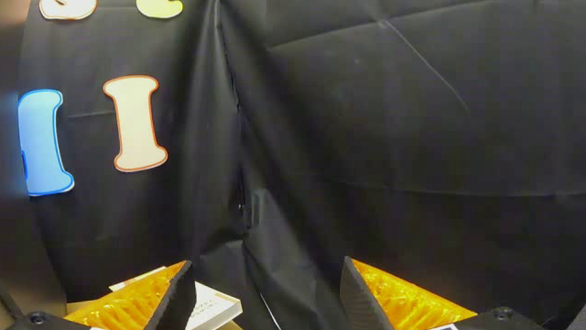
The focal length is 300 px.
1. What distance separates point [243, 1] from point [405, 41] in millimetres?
526
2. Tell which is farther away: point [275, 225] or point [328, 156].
point [275, 225]
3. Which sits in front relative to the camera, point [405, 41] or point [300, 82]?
point [405, 41]
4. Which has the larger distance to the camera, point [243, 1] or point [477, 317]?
point [243, 1]
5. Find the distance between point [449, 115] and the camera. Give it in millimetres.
439
